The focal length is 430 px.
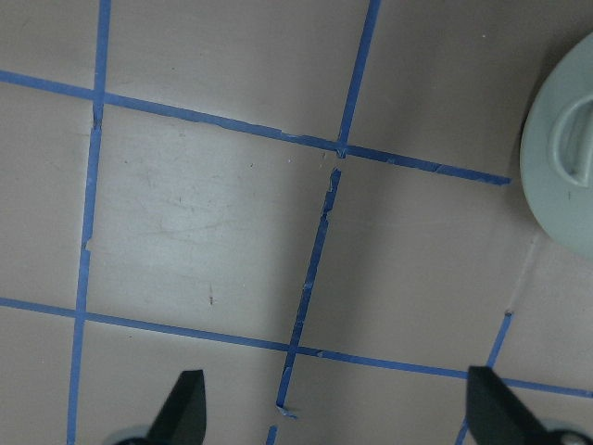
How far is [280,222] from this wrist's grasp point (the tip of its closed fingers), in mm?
298

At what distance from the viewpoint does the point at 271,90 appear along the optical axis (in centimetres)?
41.1

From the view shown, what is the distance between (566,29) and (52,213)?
53.6 centimetres

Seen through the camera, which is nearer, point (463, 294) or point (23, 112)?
point (23, 112)

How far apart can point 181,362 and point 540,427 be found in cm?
44.6

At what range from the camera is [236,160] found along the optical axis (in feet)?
1.408

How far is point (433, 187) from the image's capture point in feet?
1.471

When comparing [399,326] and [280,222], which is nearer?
[280,222]

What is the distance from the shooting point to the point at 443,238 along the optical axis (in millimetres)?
466

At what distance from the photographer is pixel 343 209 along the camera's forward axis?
450 mm

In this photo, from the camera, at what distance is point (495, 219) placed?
1.518 feet

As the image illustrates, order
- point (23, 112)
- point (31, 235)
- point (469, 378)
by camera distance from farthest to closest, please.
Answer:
point (31, 235), point (23, 112), point (469, 378)

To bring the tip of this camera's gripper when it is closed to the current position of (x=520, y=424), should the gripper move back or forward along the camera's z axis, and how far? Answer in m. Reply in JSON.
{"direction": "back", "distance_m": 0.050}

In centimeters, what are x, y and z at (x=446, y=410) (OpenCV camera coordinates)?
(18.4, 23.2, 53.5)

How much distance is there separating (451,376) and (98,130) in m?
0.480

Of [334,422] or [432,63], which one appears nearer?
[432,63]

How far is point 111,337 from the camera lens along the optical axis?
482 mm

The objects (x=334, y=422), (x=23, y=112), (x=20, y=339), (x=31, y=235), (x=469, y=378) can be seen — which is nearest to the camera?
(x=469, y=378)

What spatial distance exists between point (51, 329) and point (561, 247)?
57.4cm

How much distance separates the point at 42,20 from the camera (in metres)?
0.383

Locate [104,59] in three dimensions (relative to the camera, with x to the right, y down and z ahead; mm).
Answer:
(-179, -151, 395)

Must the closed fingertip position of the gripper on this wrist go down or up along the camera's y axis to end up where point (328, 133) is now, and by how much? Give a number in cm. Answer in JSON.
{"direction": "up", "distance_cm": 14.8}

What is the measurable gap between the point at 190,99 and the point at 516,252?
1.252 ft

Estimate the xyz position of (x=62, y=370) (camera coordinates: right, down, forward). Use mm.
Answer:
(-271, 167, 491)

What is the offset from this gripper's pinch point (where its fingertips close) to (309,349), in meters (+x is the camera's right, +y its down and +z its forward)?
(0.000, 0.087, 0.339)

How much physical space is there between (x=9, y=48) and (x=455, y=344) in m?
0.553

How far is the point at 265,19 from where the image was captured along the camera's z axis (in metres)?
0.392
